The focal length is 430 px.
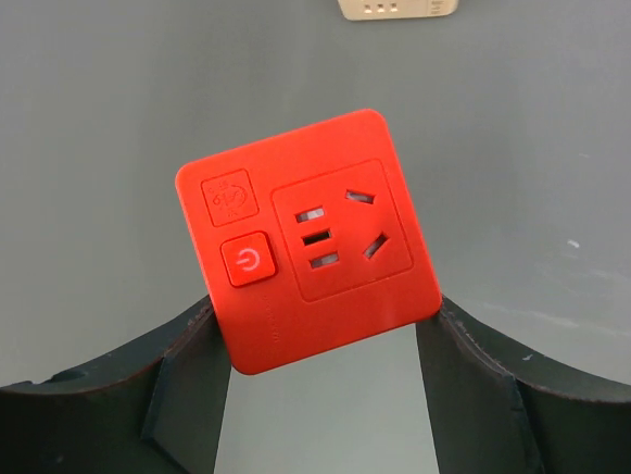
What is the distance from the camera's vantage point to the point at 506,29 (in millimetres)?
211

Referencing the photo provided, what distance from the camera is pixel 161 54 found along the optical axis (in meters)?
0.257

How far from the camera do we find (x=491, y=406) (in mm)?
77

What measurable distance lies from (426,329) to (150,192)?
0.203 meters

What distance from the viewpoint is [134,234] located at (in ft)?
0.897

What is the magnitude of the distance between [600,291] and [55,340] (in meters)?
0.341

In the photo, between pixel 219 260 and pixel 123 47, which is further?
pixel 123 47

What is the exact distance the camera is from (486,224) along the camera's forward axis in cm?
22.2

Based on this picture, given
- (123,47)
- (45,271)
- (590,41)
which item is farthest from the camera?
(45,271)

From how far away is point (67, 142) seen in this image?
10.98 inches

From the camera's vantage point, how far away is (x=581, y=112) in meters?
0.206

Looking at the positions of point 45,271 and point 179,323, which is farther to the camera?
point 45,271

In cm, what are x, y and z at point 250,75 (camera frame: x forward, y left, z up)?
(24.5, 3.7, 9.3)

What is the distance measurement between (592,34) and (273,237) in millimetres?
198

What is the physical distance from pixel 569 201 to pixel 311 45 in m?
0.160

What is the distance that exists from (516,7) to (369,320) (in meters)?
0.189

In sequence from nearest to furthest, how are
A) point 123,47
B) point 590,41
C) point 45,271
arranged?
point 590,41 < point 123,47 < point 45,271

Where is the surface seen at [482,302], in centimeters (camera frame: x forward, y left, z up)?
(22.6, -9.0, -3.6)

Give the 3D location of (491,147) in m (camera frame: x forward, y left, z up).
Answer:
(0.218, -0.091, 0.046)

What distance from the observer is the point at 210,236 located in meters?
0.109

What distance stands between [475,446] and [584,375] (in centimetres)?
2.7

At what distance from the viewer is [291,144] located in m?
0.112

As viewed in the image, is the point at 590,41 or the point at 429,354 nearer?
the point at 429,354
